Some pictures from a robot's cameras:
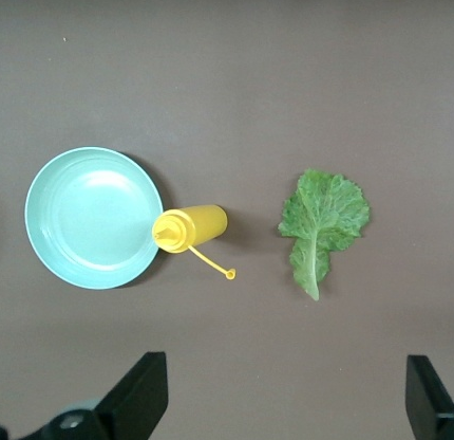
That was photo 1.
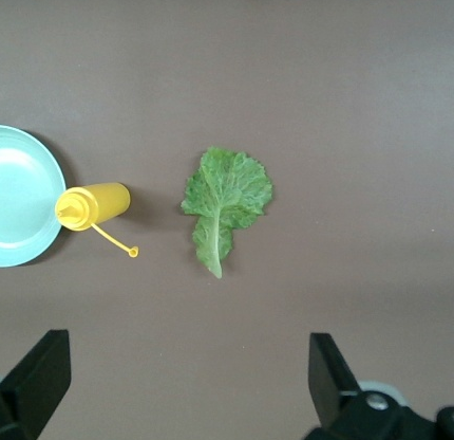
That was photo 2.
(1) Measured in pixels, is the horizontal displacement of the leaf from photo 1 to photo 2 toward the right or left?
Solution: left
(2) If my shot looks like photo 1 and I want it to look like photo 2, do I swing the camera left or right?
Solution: right
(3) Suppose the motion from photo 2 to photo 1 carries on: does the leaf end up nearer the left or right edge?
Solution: right
